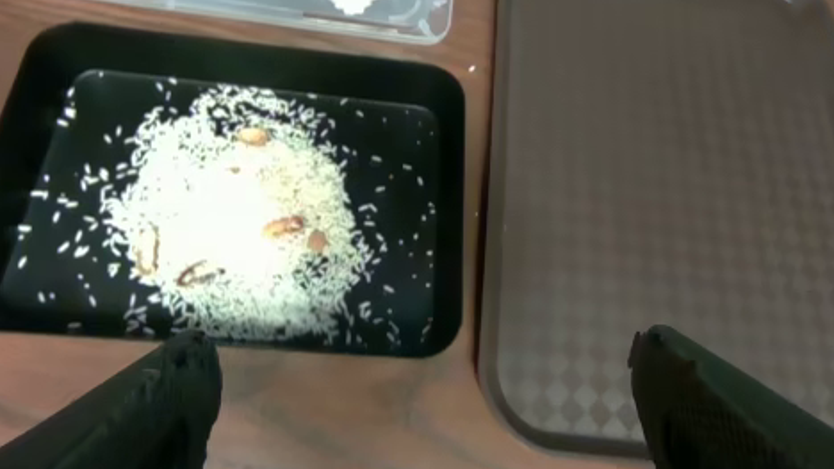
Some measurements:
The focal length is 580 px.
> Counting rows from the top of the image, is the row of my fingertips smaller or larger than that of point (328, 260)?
larger
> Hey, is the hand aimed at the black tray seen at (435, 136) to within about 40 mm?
nope
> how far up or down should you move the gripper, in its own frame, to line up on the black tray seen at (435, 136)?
9.5 cm down
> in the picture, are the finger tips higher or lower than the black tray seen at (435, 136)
lower
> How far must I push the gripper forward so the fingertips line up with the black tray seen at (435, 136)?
30.0 cm
